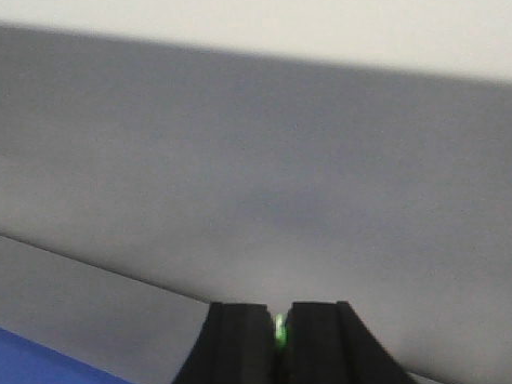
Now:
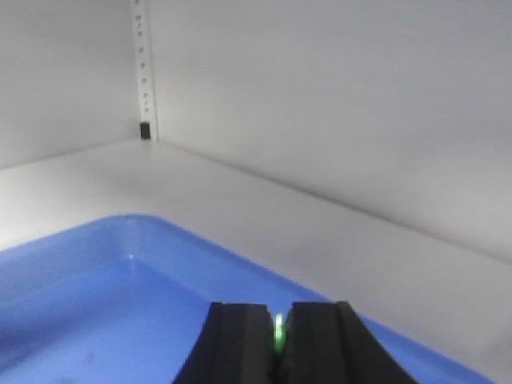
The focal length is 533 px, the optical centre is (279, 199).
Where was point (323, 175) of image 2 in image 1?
[144, 260]
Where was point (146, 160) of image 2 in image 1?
out of view
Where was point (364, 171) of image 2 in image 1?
[182, 257]
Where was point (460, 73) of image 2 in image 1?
[260, 177]
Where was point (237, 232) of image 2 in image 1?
[56, 322]
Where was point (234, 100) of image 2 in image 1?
[54, 185]
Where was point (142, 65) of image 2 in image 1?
out of view
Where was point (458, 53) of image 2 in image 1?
[258, 161]
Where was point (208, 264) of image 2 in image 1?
[24, 363]
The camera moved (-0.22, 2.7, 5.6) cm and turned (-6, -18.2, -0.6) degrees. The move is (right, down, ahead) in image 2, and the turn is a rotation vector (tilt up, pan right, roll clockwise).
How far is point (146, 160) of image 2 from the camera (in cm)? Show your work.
In image 1: out of view, so can't triangulate
Depth ≈ 64.4 cm
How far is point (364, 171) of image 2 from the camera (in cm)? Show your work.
In image 1: (182, 257)
Lens distortion: small
Without the rotation = (182, 257) rotated by (6, 18.2, 0.6) degrees = (353, 200)
Shift in y = 200 - 171 = 29 px
Pixels from centre = 200 - 199 = 1 px
Depth = (focal length * move down - pixels from centre * move ahead) / shift = (533 * 2.7 - 1 * 5.6) / 29 = (1439.1 - 5.6) / 29 = 1433.5 / 29 = 49.4 cm
